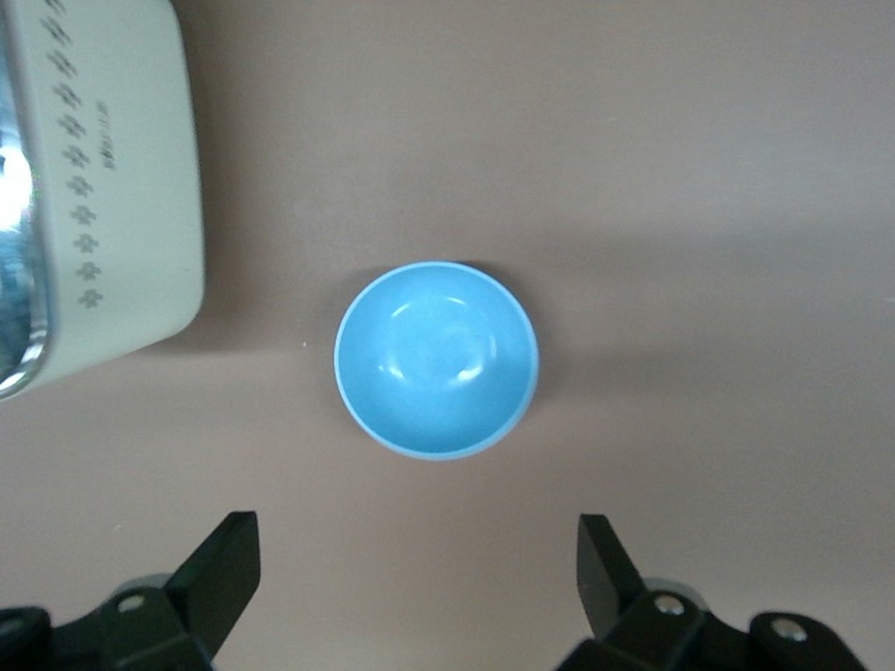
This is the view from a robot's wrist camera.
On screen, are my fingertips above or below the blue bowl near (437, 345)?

below

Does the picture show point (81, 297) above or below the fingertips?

above

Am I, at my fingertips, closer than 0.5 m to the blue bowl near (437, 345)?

yes

